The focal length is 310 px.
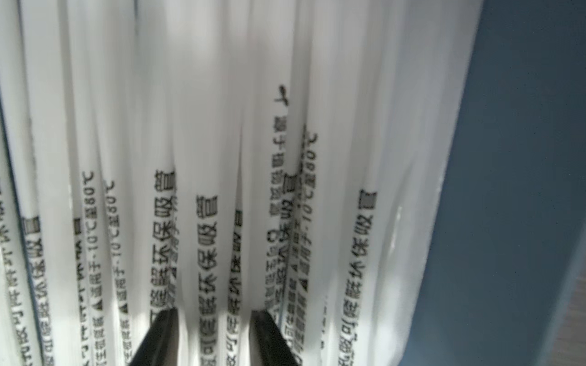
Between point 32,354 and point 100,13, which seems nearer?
point 100,13

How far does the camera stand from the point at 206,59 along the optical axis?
71 millimetres

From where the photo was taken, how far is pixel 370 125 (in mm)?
92

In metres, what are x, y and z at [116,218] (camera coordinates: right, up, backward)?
(-0.053, -0.010, -0.083)

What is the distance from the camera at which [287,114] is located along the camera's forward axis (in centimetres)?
8.6

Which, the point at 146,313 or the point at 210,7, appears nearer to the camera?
the point at 210,7

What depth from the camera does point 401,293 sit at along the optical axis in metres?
0.114

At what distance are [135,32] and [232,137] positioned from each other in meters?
0.037

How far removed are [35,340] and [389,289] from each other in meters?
0.122

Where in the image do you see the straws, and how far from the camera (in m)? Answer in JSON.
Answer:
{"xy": [200, 88], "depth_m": 0.073}

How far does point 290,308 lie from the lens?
109mm

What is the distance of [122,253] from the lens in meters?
0.088

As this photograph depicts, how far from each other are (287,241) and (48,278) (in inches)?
2.98

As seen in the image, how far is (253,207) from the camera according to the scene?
90 mm

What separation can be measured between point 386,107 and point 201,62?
5.1cm

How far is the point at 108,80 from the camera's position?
0.070m

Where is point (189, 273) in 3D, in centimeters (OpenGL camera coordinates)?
(-3.2, -2.5, -9.0)
